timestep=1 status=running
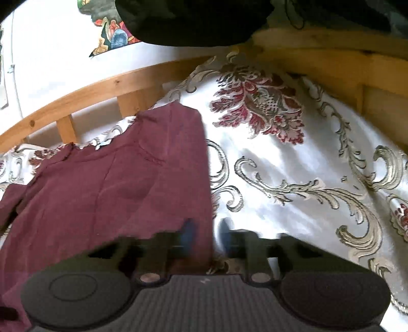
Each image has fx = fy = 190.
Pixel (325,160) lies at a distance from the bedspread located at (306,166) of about three centimetres.
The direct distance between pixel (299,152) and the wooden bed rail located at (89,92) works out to forty-seven centimetres.
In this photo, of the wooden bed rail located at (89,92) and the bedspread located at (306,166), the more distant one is the wooden bed rail.
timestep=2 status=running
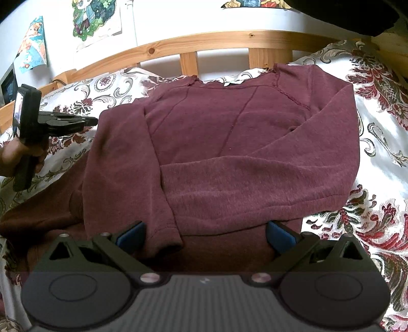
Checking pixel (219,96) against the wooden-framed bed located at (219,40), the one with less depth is pixel (219,96).
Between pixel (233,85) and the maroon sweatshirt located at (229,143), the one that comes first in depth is the maroon sweatshirt located at (229,143).
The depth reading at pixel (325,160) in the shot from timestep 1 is twenty centimetres.
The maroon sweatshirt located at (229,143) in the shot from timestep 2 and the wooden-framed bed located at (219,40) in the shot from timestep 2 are thirty-six centimetres apart.
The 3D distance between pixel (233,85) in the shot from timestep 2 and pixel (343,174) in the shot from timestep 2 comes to thirty centimetres.
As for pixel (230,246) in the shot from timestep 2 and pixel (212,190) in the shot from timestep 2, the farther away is pixel (212,190) in the shot from timestep 2.
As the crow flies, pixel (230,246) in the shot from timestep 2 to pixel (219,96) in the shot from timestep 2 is twenty-six centimetres.
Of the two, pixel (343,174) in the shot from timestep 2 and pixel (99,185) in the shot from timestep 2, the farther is pixel (99,185) in the shot from timestep 2.
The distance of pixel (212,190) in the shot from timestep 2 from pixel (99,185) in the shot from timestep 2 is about twelve centimetres.
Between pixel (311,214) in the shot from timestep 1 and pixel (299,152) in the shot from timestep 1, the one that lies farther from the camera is pixel (299,152) in the shot from timestep 1.
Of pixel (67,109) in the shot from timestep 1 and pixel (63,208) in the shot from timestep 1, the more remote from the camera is pixel (67,109) in the shot from timestep 1.
